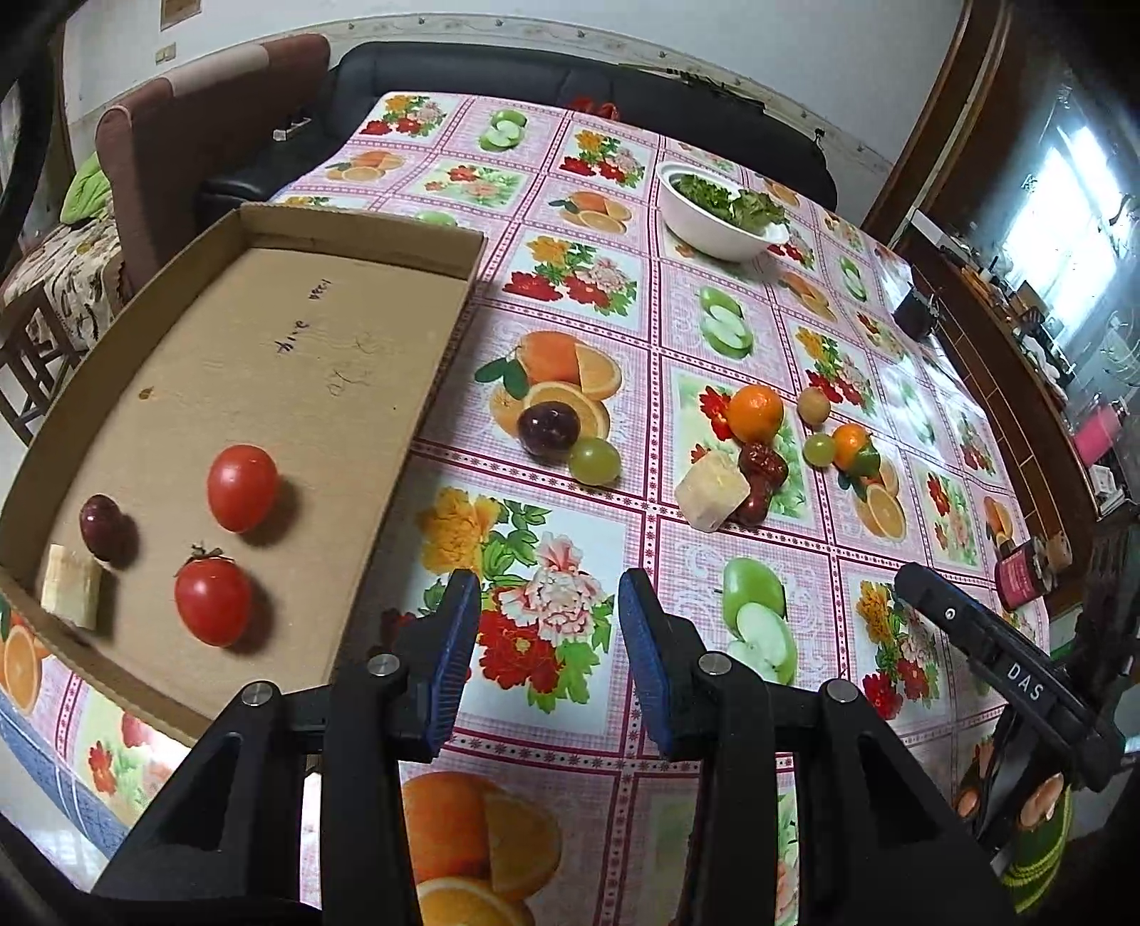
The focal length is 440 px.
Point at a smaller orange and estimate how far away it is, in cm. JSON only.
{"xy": [852, 446], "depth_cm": 24.1}
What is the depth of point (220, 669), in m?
0.12
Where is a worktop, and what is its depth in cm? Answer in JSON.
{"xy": [571, 499], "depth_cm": 20.7}
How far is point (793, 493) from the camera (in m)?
0.24
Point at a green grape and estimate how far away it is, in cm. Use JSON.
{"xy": [593, 460], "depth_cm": 20.2}
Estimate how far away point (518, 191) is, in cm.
37.3
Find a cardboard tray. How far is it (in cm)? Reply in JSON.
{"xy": [300, 371], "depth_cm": 20.5}
